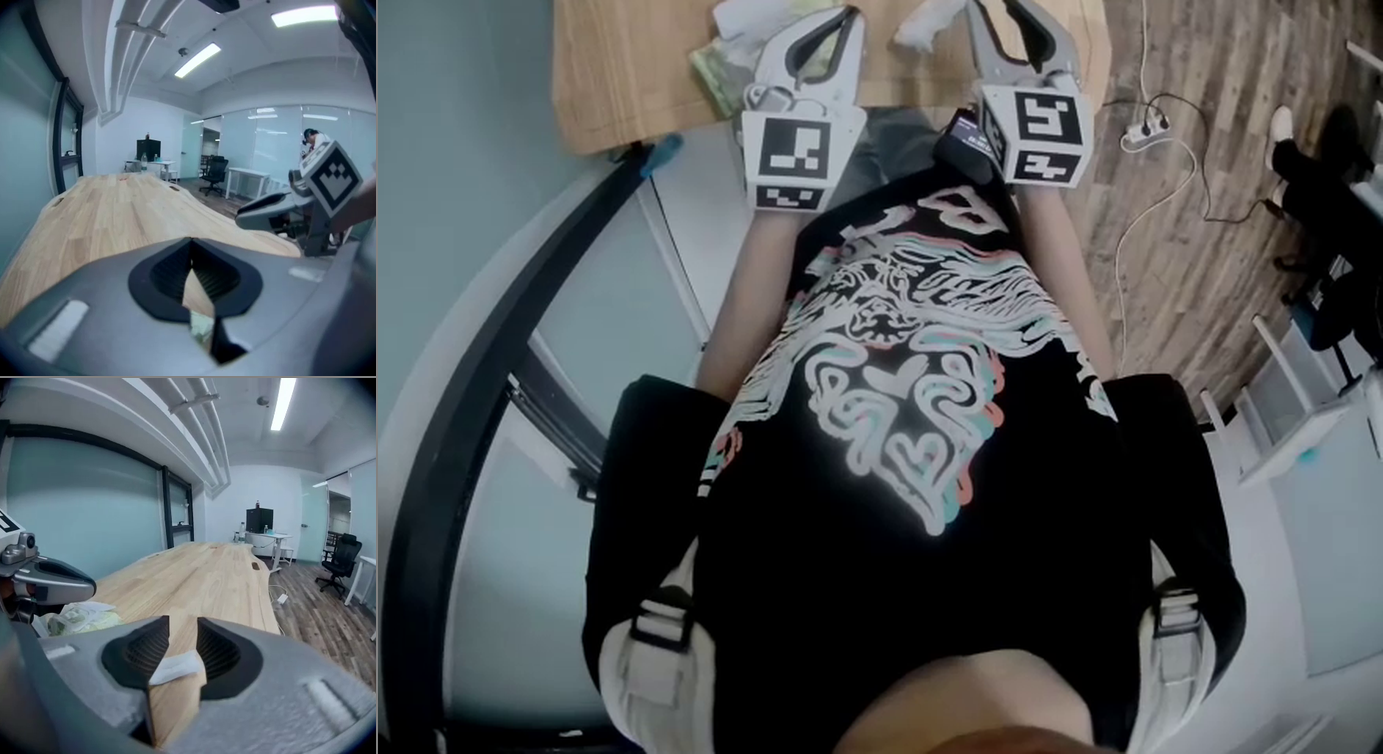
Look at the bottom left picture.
the white wet wipe @ (177, 665) distance to camera (inches) ... 6.0
the spot at (127, 581) z-depth (inches) ... 17.3
camera range to the light wooden table @ (215, 576) (inches) ... 18.2
the light wooden table @ (215, 576) / the spot at (89, 562) distance (inches) ... 35.2
closer: the spot at (89, 562) or the spot at (192, 512) ... spot at (89, 562)
